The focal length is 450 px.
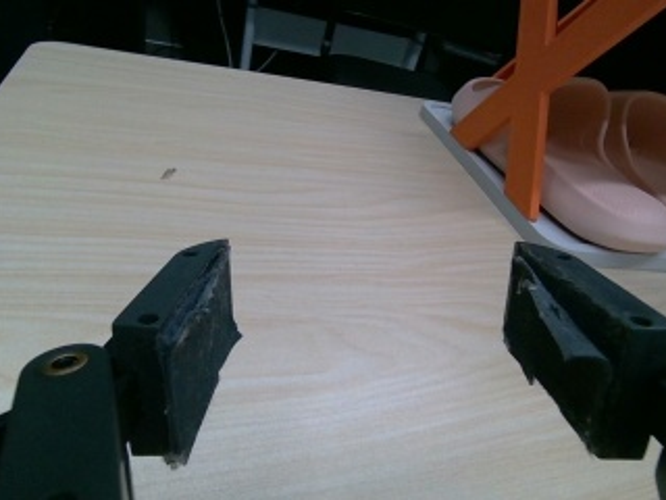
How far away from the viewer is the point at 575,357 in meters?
0.076

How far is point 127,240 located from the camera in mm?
226

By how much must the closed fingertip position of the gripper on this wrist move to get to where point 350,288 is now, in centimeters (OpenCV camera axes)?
(0.0, 1.3, 12.3)

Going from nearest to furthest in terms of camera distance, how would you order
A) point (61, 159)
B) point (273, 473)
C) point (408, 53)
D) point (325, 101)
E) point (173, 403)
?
point (173, 403)
point (273, 473)
point (61, 159)
point (325, 101)
point (408, 53)

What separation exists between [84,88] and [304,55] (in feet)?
5.879

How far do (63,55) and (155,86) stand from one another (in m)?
0.092

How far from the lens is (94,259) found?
8.28 inches

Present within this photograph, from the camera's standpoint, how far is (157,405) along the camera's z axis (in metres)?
0.070

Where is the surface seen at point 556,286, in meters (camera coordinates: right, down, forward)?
(0.044, 0.007, 0.089)

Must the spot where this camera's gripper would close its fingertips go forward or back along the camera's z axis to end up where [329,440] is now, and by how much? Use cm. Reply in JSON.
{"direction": "forward", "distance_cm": 5.3}

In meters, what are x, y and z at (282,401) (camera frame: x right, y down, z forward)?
(-0.020, 0.059, 0.175)

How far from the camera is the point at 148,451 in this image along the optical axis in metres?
0.072

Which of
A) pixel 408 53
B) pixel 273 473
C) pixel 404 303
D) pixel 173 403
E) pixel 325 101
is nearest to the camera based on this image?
pixel 173 403

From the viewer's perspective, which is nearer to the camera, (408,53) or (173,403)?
(173,403)

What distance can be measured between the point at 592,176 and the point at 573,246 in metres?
0.066

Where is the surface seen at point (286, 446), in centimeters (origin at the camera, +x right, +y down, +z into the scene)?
(-1.7, 7.0, 16.1)

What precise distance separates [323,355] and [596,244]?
22.8 cm

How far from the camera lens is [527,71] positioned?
329 mm

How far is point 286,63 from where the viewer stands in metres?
2.007

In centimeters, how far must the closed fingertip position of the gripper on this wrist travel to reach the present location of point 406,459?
9.1

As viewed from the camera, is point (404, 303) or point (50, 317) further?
point (404, 303)

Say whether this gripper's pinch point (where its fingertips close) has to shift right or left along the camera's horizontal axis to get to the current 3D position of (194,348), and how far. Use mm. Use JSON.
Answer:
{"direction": "left", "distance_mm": 34}

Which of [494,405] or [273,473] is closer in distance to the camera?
[273,473]

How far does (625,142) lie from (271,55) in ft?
6.087

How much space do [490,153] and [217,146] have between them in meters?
0.227

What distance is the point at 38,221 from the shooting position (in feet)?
0.726

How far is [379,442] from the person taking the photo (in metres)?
0.171
